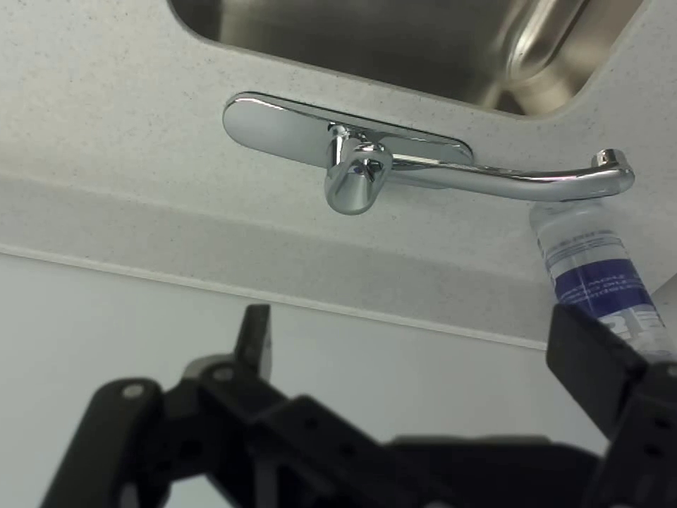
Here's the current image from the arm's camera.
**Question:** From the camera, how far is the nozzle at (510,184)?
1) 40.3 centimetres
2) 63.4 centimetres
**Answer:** 1

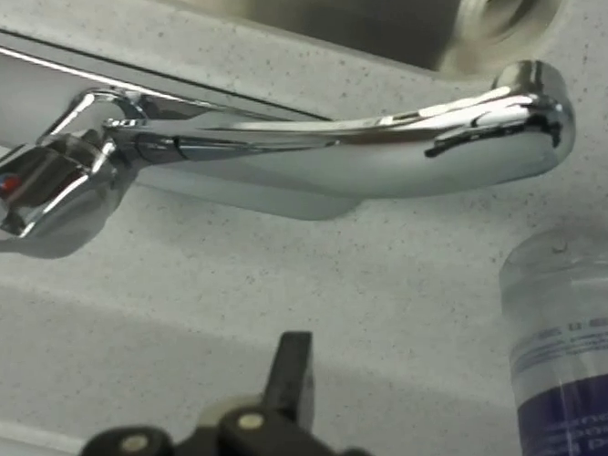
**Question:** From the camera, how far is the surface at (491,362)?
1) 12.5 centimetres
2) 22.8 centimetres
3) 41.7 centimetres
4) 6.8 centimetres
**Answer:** 3

